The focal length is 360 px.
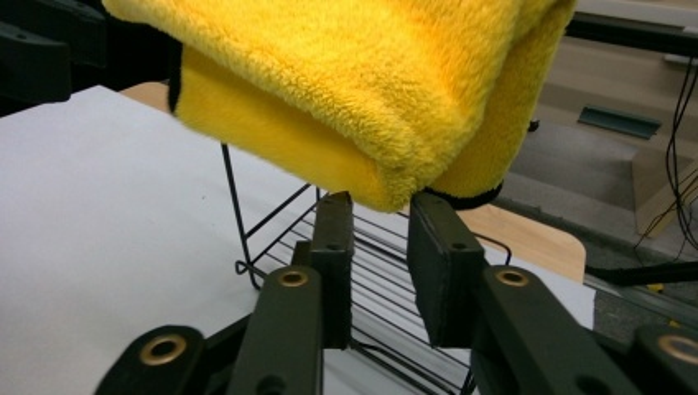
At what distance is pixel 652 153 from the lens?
144.0 centimetres

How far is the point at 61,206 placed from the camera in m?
0.403

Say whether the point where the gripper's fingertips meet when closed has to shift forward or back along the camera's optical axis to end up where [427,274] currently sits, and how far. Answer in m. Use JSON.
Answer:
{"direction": "back", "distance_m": 0.030}

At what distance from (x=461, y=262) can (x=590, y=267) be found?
1.340 metres

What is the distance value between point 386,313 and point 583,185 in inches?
60.97

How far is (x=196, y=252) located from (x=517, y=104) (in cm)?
32.7

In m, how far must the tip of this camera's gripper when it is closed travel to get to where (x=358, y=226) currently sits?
0.288

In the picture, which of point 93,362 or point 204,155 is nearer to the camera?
point 93,362

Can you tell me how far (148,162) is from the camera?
0.477 metres

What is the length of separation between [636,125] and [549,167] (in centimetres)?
48.9

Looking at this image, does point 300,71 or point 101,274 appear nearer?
point 300,71

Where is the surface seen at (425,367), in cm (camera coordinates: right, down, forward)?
(6.1, 13.5, 28.1)

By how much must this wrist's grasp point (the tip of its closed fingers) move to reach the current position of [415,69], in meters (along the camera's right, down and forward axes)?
(0.013, -0.047, 0.003)

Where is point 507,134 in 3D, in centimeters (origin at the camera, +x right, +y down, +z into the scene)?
(6.3, -2.5, 14.2)

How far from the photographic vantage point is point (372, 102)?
115 mm

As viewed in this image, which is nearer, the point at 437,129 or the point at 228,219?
the point at 437,129

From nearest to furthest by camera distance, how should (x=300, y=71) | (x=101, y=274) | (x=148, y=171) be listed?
(x=300, y=71)
(x=101, y=274)
(x=148, y=171)

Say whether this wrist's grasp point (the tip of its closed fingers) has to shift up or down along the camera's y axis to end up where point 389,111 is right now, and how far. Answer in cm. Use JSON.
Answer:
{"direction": "up", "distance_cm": 3.4}

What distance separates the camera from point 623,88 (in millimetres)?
1098

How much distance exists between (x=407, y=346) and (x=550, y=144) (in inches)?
70.46

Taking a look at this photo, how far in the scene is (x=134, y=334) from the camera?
11.45 inches

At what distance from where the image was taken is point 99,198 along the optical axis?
0.415 m

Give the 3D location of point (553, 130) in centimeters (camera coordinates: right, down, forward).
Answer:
(107.8, -34.7, 186.5)

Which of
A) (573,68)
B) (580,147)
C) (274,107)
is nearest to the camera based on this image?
(274,107)

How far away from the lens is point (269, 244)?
1.229 ft

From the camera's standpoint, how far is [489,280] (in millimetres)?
66

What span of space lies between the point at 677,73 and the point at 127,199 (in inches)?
54.32
